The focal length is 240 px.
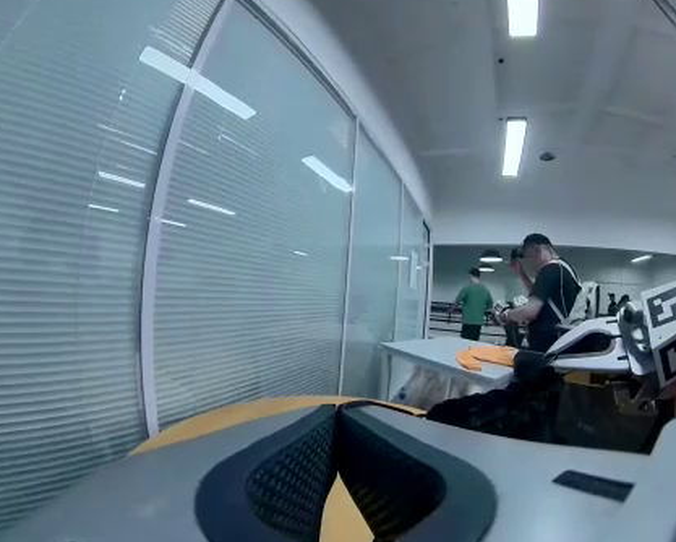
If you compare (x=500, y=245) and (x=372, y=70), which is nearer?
(x=372, y=70)

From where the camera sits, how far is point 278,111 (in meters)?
0.95

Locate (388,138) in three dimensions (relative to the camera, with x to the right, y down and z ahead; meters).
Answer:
(0.483, -1.269, 2.187)

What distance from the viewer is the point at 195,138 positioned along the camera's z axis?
0.64m

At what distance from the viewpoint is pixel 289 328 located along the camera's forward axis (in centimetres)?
104.5

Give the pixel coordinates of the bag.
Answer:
(522, 406)

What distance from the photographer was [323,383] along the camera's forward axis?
1.28 m

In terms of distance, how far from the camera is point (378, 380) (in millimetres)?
2033

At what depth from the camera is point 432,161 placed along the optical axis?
11.499 ft

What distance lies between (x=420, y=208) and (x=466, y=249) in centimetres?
173.1

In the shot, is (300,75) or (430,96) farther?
(430,96)

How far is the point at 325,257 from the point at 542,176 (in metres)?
4.32

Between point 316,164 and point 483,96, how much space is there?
2.51m

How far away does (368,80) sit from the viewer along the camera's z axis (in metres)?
1.81

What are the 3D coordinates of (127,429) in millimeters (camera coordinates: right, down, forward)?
(-570, 421, 455)

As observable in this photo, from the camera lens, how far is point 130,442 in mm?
453

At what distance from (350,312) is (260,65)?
139.5cm

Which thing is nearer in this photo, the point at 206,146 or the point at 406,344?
the point at 206,146
